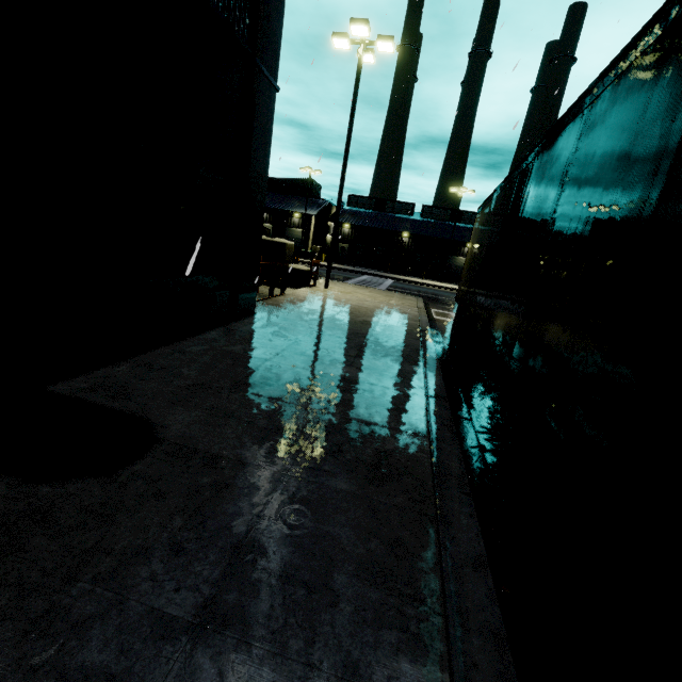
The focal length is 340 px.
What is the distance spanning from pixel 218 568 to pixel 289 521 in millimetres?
544

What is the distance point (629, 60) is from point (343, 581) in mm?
4177

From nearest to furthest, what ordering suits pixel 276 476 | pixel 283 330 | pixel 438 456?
pixel 276 476
pixel 438 456
pixel 283 330

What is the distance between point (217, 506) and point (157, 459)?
0.76m

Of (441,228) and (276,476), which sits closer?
(276,476)

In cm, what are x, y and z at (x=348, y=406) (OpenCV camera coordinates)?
(10, 83, 433)

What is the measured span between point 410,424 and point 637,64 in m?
3.67

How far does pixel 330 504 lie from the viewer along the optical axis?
2.63m

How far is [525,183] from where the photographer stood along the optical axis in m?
5.00

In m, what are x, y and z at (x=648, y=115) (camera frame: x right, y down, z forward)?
(1.94, -1.42, 2.15)

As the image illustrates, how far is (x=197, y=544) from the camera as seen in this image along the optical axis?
2.12m

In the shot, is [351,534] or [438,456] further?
[438,456]

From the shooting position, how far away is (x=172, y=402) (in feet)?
12.2

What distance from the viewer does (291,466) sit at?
3.00m

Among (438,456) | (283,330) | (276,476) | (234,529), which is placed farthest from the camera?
(283,330)

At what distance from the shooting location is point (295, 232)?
49.8 m

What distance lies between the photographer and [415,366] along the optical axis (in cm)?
647

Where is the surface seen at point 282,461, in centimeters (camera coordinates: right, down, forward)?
(-52, 108, 304)

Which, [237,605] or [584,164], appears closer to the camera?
[237,605]

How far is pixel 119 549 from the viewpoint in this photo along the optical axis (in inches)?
78.9

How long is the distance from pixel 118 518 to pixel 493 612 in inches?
93.5

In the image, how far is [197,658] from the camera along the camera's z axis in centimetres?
156

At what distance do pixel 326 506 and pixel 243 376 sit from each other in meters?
2.54
